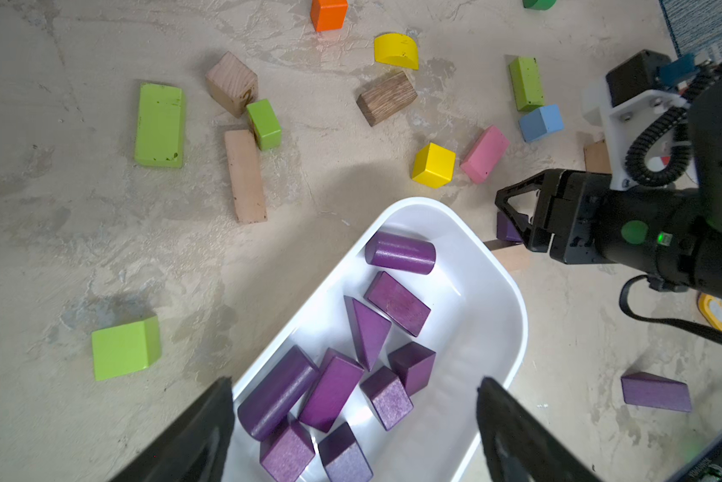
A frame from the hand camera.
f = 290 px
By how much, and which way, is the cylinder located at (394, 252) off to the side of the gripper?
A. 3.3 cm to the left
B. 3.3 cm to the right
B.
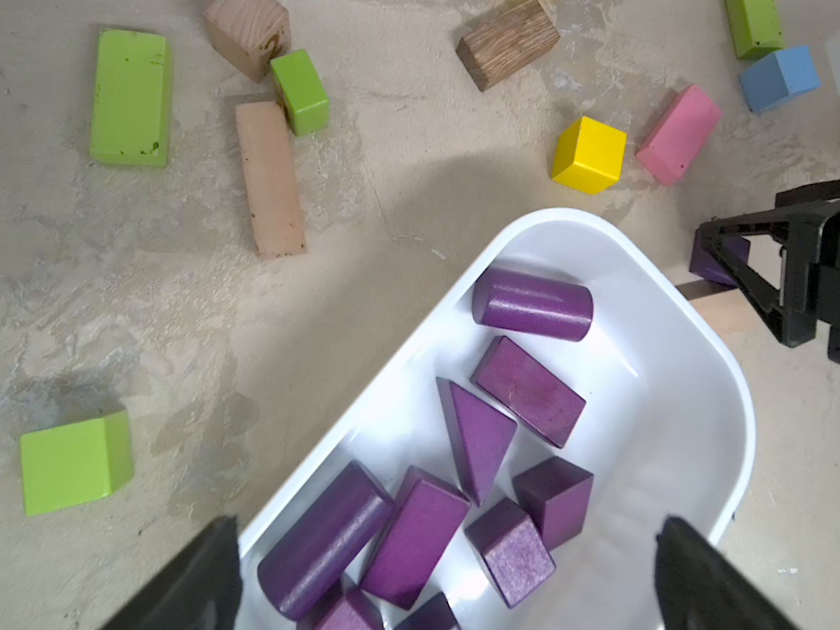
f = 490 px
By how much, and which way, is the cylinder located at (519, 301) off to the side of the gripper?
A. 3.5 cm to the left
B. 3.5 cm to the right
B.
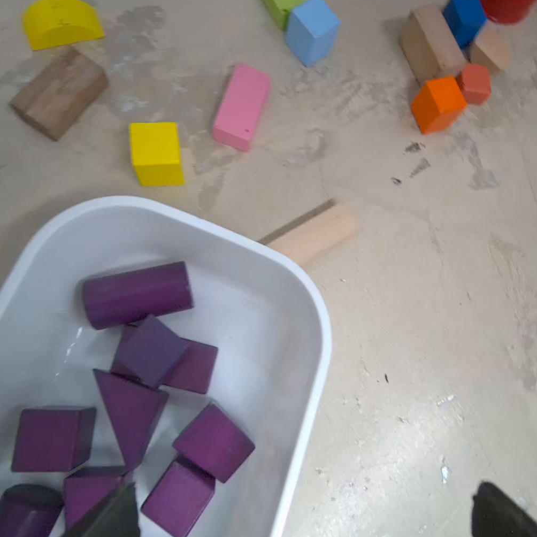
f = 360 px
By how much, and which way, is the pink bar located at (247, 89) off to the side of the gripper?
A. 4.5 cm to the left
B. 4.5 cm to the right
A.
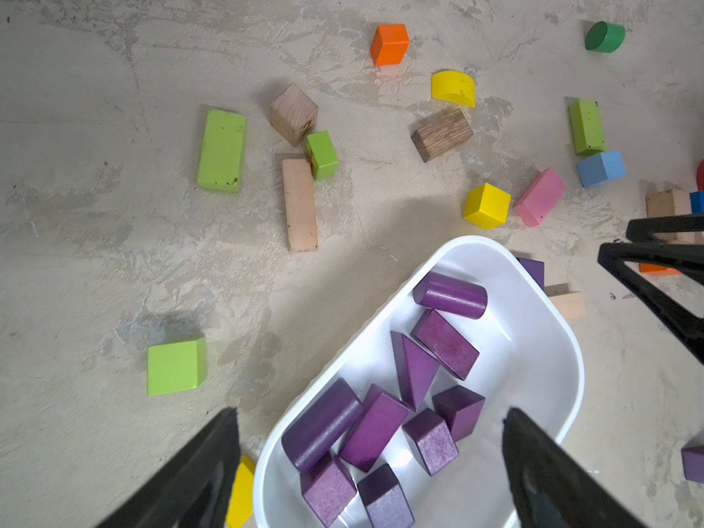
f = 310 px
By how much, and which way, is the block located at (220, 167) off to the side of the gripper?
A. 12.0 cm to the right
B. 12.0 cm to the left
B.
